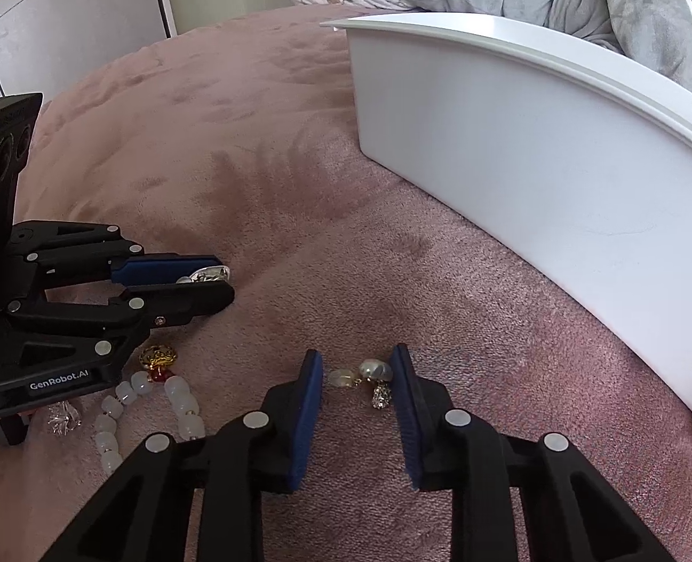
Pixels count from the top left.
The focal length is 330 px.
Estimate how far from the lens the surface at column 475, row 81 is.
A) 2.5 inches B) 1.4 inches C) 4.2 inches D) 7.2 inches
C
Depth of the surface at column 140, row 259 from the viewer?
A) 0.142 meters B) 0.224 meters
A
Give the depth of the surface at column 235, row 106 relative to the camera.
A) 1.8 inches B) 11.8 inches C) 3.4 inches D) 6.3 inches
B
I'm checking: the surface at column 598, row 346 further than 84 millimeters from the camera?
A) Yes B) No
A
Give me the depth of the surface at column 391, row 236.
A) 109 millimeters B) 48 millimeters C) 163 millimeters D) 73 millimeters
C
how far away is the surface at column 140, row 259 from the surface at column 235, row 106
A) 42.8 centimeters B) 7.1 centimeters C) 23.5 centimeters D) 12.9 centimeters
C
